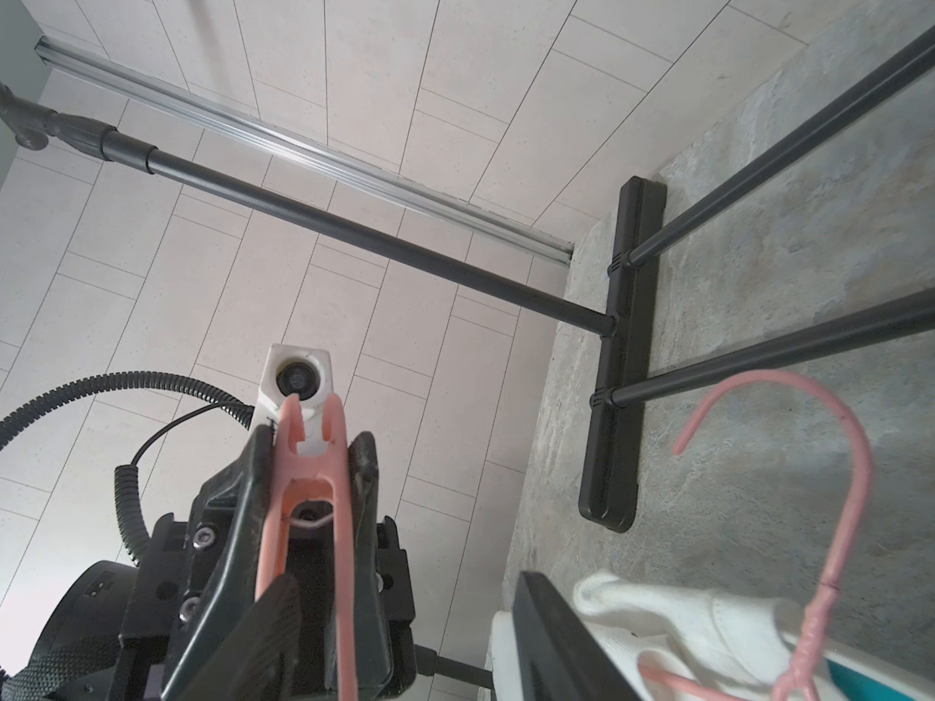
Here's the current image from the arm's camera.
I can touch the pink clothespin at 308,473 with my fingertips by moving 0.028 meters left, 0.009 meters up and 0.026 meters forward.
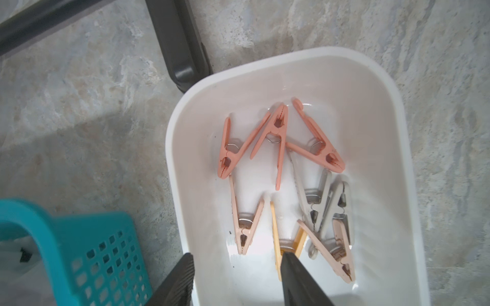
I can touch the tray at 174,159 with my fingertips by moving 0.050 meters left, 0.030 meters up and 0.057 meters forward.
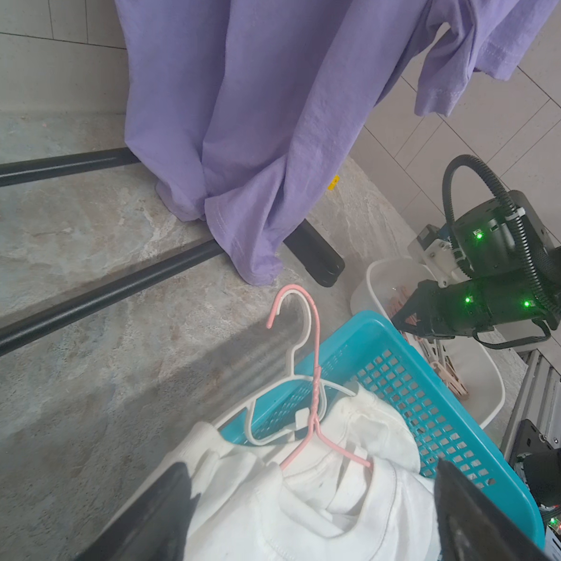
I can touch the crumpled white t-shirt at 246,503 with my fingertips by moving 0.038 meters left, 0.092 meters down and 0.046 meters forward.
